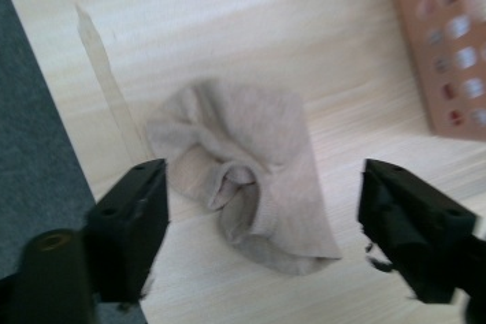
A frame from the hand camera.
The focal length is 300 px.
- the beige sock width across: 7.9 centimetres.
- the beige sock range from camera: 16.8 centimetres.
